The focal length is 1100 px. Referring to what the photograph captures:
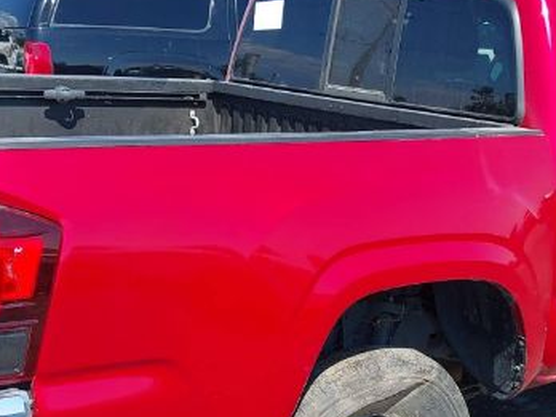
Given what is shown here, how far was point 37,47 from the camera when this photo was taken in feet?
32.4

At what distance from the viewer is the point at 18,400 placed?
254 centimetres

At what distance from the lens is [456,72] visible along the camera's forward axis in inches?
155

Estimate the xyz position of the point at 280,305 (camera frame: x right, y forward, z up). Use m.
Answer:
(0.01, 2.80, -0.25)

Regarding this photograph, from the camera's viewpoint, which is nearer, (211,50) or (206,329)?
(206,329)

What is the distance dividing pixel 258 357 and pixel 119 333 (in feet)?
1.28

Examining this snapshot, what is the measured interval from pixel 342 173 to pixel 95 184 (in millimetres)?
717

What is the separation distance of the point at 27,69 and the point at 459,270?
7.27 metres

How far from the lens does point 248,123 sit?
192 inches

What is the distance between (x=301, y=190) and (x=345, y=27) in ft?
5.66

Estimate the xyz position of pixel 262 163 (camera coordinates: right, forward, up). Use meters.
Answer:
(-0.04, 2.78, 0.11)

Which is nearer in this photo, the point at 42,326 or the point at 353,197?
the point at 42,326

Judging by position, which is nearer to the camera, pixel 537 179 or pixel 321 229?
pixel 321 229

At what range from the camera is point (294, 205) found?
2.82 meters

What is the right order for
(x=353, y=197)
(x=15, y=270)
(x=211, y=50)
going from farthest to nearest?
(x=211, y=50)
(x=353, y=197)
(x=15, y=270)

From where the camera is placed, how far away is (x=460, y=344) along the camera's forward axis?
3644mm

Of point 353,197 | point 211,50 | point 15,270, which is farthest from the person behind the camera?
point 211,50

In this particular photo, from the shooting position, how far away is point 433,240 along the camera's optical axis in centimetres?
315

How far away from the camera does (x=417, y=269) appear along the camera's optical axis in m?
3.12

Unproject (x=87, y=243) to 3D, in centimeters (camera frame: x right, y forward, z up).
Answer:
(-42, 250, -8)

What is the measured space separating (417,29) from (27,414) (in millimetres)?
2212

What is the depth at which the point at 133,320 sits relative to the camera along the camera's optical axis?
2597 millimetres

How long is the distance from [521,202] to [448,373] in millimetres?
676
